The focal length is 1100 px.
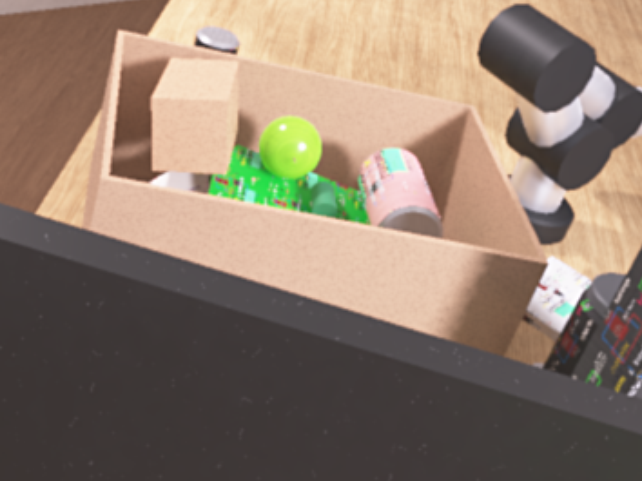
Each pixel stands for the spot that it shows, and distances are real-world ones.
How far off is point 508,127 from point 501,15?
17.7 cm

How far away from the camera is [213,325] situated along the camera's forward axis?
37.2cm

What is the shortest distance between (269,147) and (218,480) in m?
0.723

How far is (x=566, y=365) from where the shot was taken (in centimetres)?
104.8

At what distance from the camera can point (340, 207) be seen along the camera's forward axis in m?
1.152

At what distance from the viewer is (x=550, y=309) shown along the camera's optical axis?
1237mm

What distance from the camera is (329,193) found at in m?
1.118

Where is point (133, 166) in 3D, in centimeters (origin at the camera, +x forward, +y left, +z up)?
(122.7, 21.1, 8.4)

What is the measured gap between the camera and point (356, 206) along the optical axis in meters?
1.166

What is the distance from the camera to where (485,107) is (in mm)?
1686

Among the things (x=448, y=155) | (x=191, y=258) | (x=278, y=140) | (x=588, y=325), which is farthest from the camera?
(x=448, y=155)

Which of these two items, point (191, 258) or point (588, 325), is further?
point (588, 325)

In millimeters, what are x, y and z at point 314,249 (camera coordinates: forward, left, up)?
(957, 6, -8)

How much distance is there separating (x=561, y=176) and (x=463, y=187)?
6.71 inches

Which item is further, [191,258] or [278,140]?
[278,140]

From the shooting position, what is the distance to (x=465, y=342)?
1034 millimetres

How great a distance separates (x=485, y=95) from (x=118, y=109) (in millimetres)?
724
